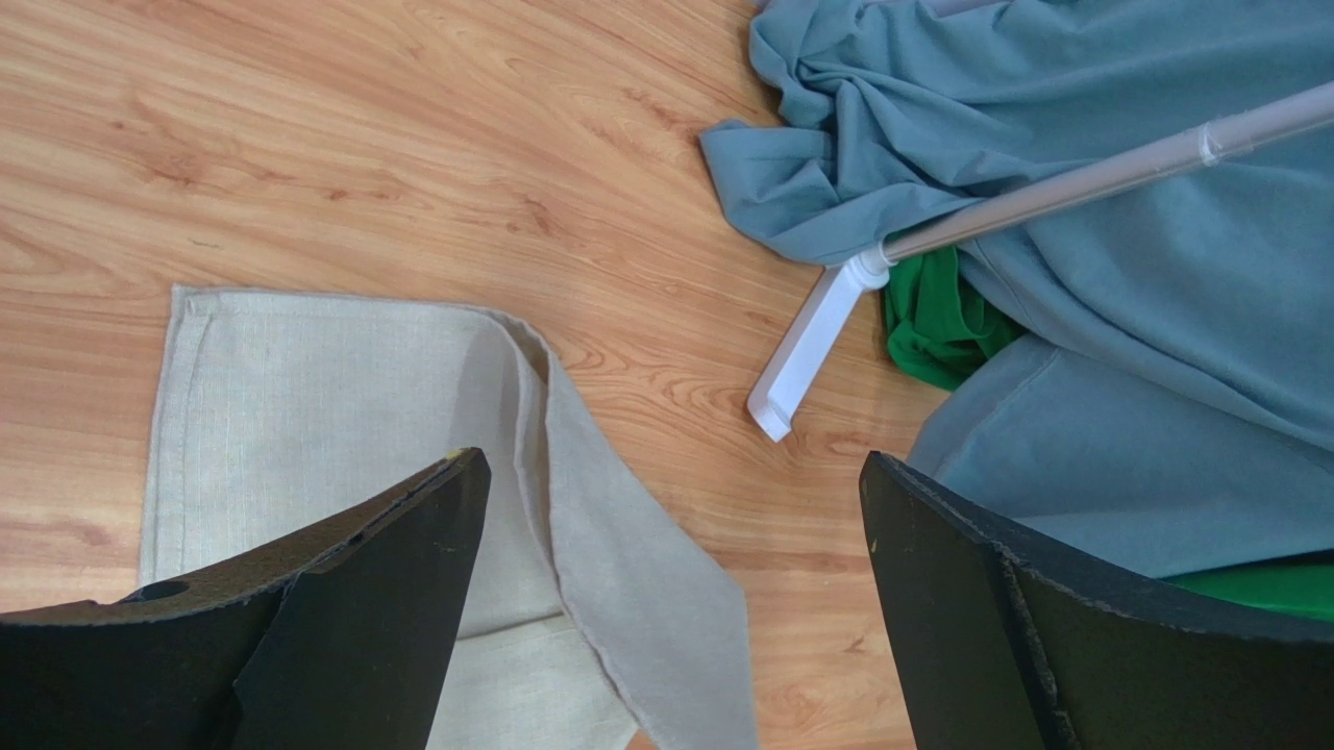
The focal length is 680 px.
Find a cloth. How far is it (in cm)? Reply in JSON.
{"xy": [952, 329], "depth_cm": 51.2}
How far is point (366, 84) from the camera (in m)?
0.367
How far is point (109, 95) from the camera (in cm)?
30.3
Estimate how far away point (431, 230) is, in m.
0.380
